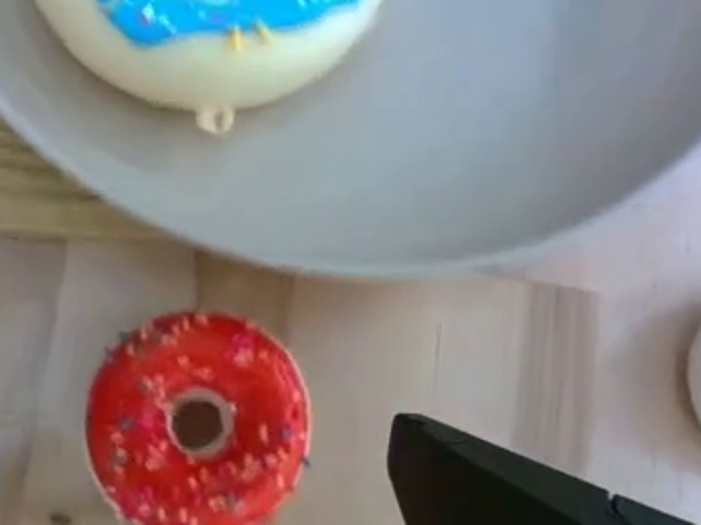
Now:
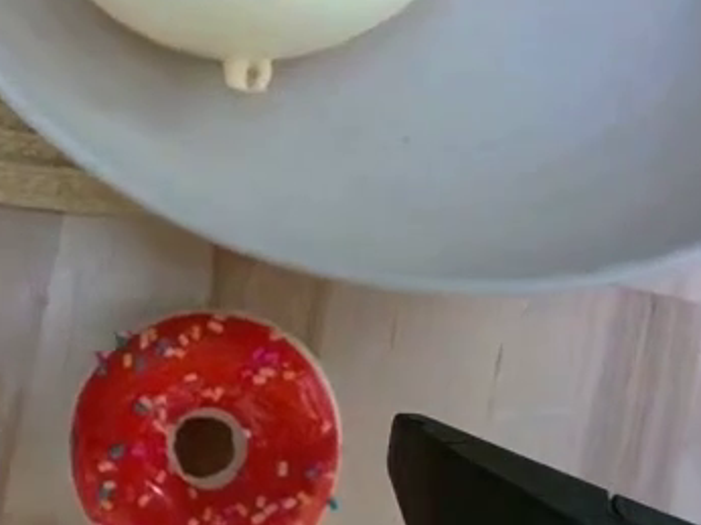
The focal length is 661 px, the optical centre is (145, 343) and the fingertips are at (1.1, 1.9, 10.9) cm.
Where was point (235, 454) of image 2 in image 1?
[223, 427]
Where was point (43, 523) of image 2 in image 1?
[61, 504]
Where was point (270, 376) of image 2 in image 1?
[248, 355]
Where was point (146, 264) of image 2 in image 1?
[140, 279]
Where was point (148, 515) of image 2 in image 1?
[154, 476]
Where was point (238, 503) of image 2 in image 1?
[228, 462]
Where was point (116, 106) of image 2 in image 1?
[112, 148]
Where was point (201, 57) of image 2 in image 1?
[178, 109]
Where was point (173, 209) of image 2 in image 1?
[166, 220]
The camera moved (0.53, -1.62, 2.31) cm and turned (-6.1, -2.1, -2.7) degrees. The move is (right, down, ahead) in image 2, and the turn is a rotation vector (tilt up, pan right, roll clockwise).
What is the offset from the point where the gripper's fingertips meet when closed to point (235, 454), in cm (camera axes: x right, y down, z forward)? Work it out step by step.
In image 1: (223, 427)
Lens distortion: small
Corrected for the turn = (223, 427) rotated by (6.1, 2.1, 2.7) degrees = (245, 361)
Shift in y = 361 - 454 = -93 px
Pixels from centre = 361 - 343 = 18 px
Depth = (focal length * move down - pixels from centre * move ahead) / shift = (661 * (-1.62) - 18 * 2.31) / (-93) = (-1070.82 - 41.58) / (-93) = -1112.4 / (-93) = 12.0 cm
Right of the camera = (x - centre x) * depth / focal length = (235 - 145) * 12.0 / 661 = 1.6 cm
Down from the camera = (y - centre y) * depth / focal length = (454 - 343) * 12.0 / 661 = 2.0 cm
Offset = (right, down, depth) - fingertips = (1.6, 2.0, 12.0) - (1.1, 1.9, 10.9) = (0.5, 0.1, 1.1) cm
Between the fingers? maybe
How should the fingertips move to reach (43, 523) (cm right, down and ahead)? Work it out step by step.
In image 1: (61, 504)
Lens distortion: small
Corrected for the turn = (61, 504) rotated by (6.1, 2.1, 2.7) degrees = (81, 427)
Shift in y = 427 - 523 = -96 px
Pixels from centre = 427 - 343 = 84 px
Depth = (focal length * move down - pixels from centre * move ahead) / shift = (661 * (-1.62) - 84 * 2.31) / (-96) = (-1070.82 - 194.04) / (-96) = -1264.86 / (-96) = 13.2 cm
Right of the camera = (x - centre x) * depth / focal length = (43 - 145) * 13.2 / 661 = -2.0 cm
Down from the camera = (y - centre y) * depth / focal length = (523 - 343) * 13.2 / 661 = 3.6 cm
Offset = (right, down, depth) - fingertips = (-2.0, 3.6, 13.2) - (1.1, 1.9, 10.9) = (-3.1, 1.7, 2.3) cm
Between the fingers? no
